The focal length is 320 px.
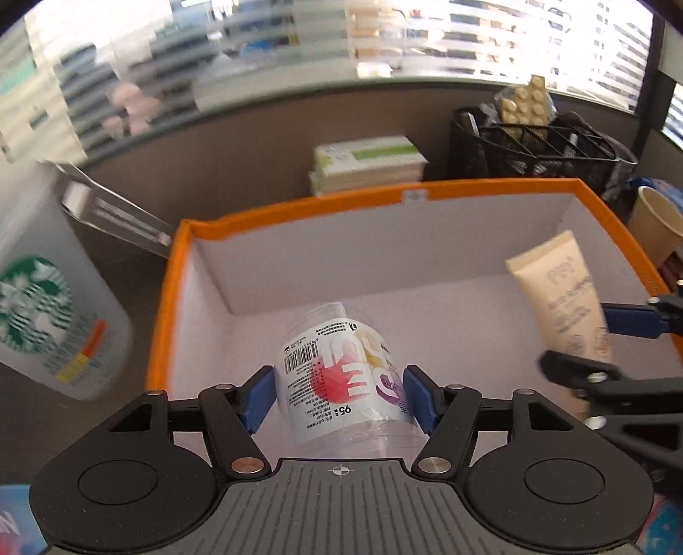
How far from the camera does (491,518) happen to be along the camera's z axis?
4.1 cm

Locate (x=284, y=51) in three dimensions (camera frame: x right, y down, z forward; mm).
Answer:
(-50, -209, 211)

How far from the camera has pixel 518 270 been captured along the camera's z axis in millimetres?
146

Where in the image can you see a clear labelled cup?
[345, 379]

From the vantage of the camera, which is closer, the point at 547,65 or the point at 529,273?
the point at 529,273

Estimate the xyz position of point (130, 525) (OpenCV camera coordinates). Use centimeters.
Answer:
(-3.7, 4.1, 3.5)

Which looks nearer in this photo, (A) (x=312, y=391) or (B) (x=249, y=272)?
(A) (x=312, y=391)

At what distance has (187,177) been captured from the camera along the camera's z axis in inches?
10.75

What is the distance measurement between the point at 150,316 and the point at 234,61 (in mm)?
246

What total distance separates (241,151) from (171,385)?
22.8 cm

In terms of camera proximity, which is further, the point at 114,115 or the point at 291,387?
the point at 114,115

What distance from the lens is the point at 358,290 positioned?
0.253 m

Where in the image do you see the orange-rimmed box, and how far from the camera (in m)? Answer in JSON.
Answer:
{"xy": [298, 204], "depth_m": 0.177}

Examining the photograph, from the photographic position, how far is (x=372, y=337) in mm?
131

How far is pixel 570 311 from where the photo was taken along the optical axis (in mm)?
138

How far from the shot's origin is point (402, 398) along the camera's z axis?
0.379 feet

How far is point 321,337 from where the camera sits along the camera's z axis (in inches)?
4.92

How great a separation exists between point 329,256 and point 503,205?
128 mm

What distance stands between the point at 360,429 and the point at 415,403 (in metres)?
0.024
